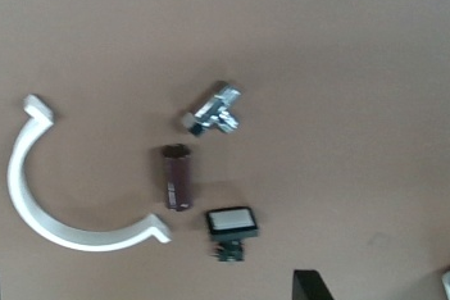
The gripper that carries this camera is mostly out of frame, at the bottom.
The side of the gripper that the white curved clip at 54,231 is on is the left.
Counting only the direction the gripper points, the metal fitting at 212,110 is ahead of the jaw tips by thirty-one centimetres.
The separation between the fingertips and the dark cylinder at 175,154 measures thirty-two centimetres.
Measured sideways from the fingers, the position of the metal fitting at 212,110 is four centimetres to the right.
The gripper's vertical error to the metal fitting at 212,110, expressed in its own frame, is three centimetres up.
